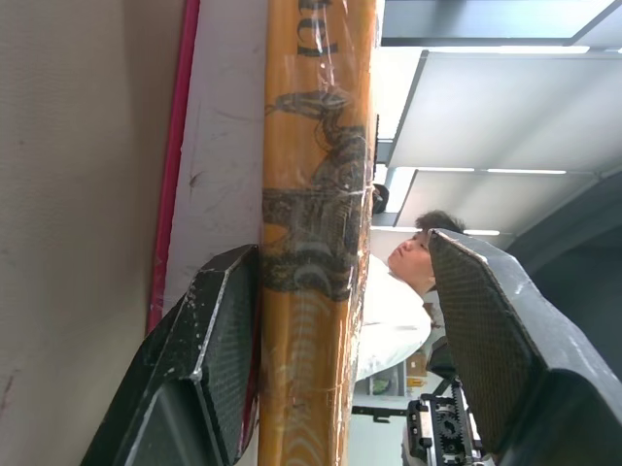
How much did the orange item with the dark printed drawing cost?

The photo doesn't show what it cost.

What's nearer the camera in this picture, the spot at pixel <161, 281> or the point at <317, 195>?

That would be the point at <317, 195>.

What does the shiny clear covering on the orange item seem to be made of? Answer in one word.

Plastic

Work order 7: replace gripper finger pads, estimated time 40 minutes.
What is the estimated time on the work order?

40 minutes

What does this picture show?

A yellow-orange object with dark printed artwork and a shiny clear covering sits between two black gripper fingers, with a person in a white top and a bright ceiling in the background, seen sideways.

